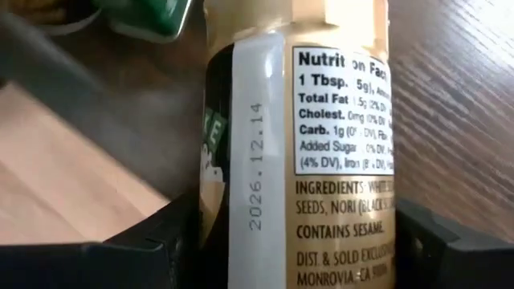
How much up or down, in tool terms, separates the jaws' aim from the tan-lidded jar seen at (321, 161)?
Up 3.0 cm.
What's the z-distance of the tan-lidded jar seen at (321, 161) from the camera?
Approx. 6.3 cm.
